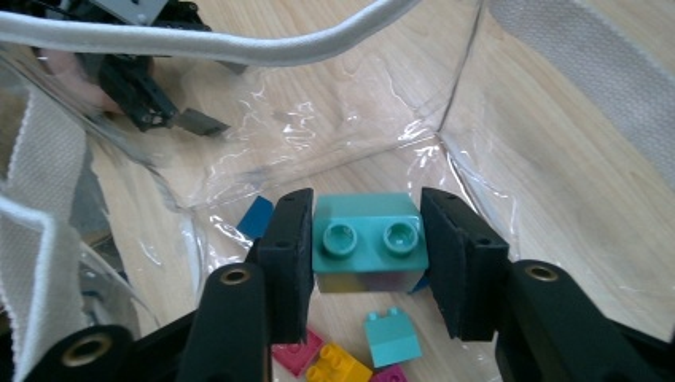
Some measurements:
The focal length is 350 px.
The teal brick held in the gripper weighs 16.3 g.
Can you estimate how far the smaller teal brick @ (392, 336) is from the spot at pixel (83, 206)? Approximately 29.1 cm
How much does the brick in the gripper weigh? 16.3 g
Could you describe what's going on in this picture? A black two-fingered gripper is holding a teal toy brick above a clear plastic bag with white fabric trim. More colourful bricks lie below it, and the surface underneath looks like pale wood. Part of another black mechanical device shows at the top left.
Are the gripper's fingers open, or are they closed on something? They are closed around a brick.
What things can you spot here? I can see a black gripper, teal, blue, yellow and pinkish-red toy bricks, a clear bag with white trim, a wood-look surface and part of another black device.
